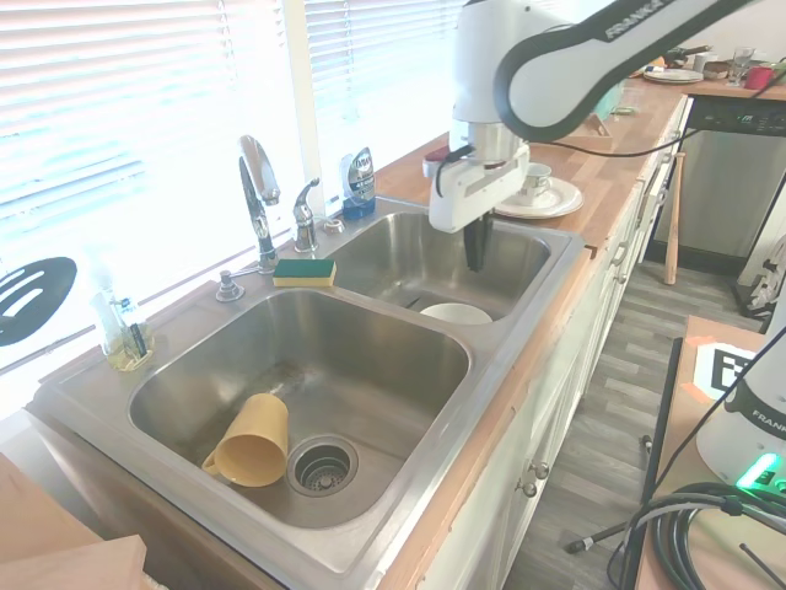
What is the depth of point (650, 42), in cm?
41.8
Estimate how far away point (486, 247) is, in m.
0.71
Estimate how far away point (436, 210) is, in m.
0.60
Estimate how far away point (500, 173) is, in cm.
66.3
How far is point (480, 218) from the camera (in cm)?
66.9
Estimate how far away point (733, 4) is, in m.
0.39
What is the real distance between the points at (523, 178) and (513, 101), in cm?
25.6
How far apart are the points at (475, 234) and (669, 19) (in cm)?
33.2
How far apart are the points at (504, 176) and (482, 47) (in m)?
0.18
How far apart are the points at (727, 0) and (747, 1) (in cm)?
1.8
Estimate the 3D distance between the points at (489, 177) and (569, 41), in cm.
22.1
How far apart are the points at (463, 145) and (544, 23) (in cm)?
15.4
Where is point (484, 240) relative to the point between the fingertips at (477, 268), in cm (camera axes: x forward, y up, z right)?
-3.3, 3.9, 0.5
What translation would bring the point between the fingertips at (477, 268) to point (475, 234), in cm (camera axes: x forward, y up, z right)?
-5.1, 4.6, -1.1
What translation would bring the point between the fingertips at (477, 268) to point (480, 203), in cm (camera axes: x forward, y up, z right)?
-9.1, 8.1, -1.1
